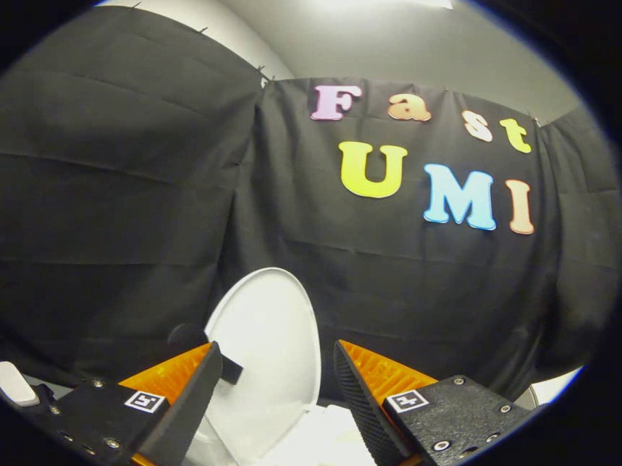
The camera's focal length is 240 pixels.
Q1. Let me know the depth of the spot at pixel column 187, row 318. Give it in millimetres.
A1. Roughly 812 millimetres from the viewpoint.

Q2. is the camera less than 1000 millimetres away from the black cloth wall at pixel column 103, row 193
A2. Yes.

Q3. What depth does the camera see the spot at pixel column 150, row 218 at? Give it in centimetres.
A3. I'd say 67.7 centimetres.

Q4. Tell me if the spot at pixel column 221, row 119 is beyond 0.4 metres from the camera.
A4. Yes.

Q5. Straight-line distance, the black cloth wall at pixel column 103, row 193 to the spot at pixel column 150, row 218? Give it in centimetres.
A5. They're about 20.5 centimetres apart.

